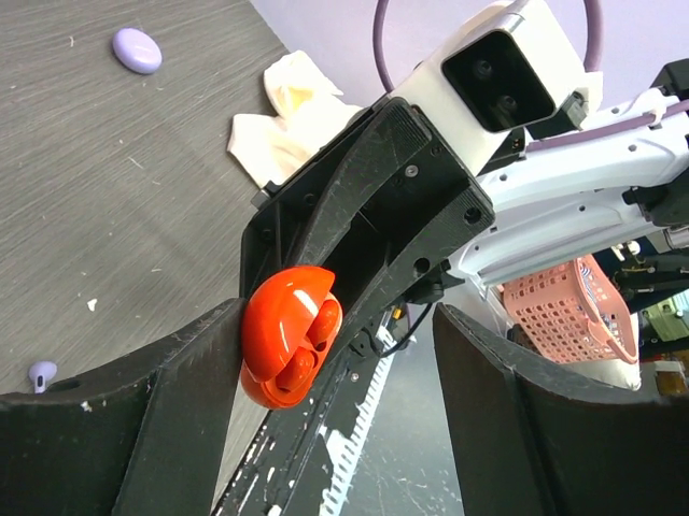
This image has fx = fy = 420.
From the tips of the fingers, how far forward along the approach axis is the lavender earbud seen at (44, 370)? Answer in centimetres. 4.6
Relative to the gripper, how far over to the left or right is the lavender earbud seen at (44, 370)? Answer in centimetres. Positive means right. -21.3
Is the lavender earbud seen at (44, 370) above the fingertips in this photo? no
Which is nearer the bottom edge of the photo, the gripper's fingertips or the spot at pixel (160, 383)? the spot at pixel (160, 383)
